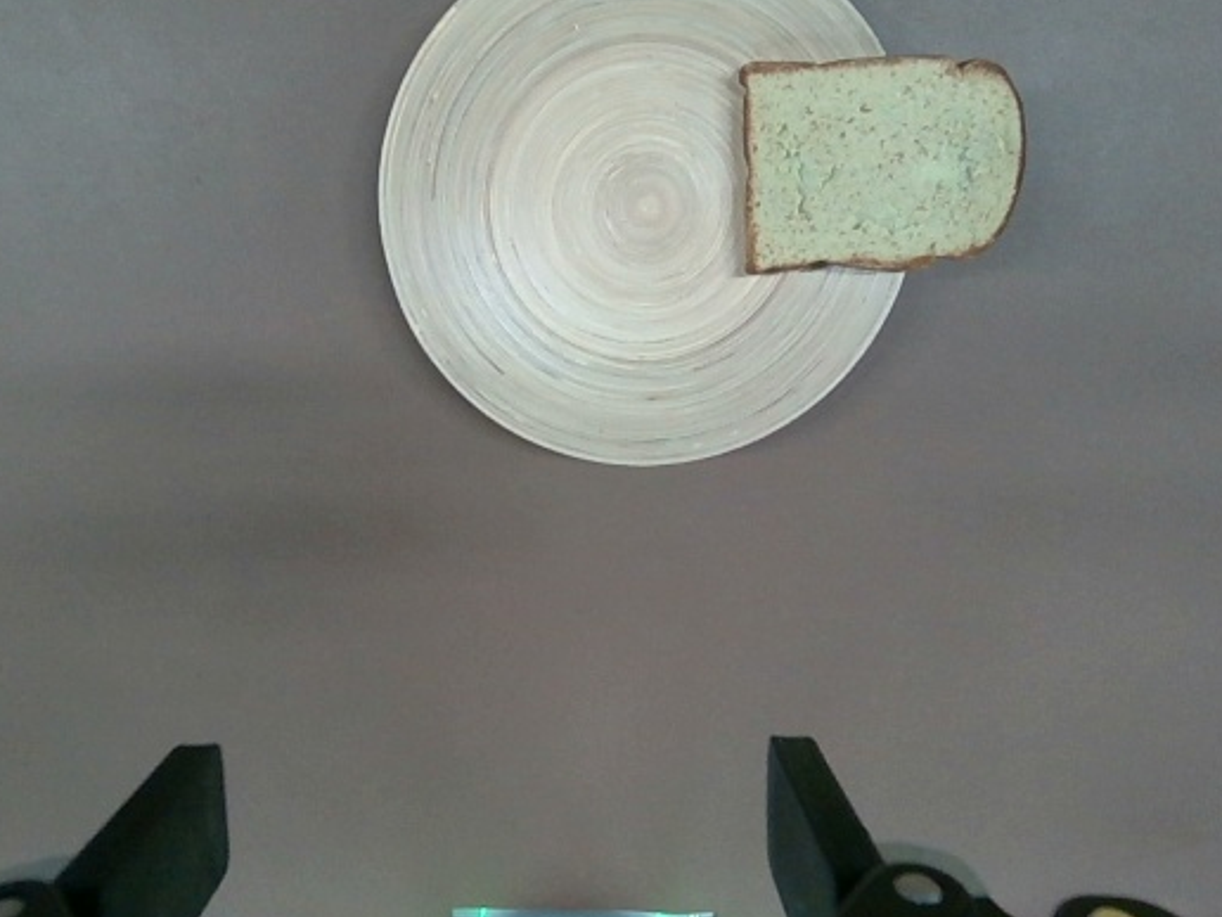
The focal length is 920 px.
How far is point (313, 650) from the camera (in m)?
0.626
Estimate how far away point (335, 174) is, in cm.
55.7
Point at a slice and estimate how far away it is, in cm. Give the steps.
Pixel: (879, 164)
Endpoints: (748, 169), (1025, 159)
Apparent size = sqrt((1025 - 748)^2 + (169 - 159)^2) = 277 px
True size ≈ 14.1 cm
Distance = focal length * true size / apparent size = 920 * 14.1 / 277 = 46.8 cm
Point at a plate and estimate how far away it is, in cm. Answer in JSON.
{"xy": [600, 223], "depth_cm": 54.9}
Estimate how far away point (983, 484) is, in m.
0.582
